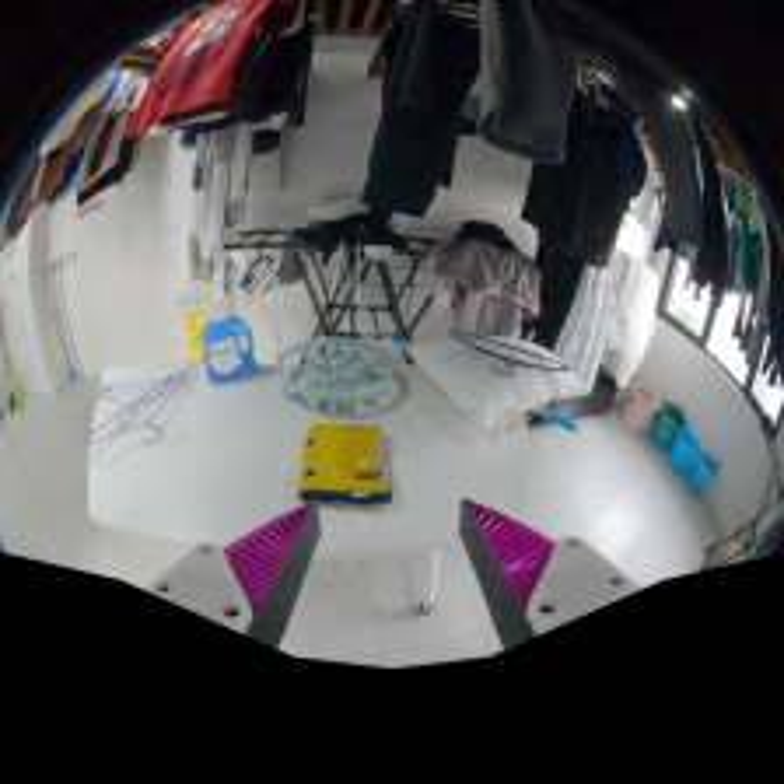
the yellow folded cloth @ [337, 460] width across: 14.4 centimeters
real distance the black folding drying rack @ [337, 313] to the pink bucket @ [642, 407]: 267.9 centimeters
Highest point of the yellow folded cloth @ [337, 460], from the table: 3.6 centimeters
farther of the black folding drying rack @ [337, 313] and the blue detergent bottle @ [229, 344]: the black folding drying rack
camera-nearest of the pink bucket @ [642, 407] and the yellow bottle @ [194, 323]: the yellow bottle
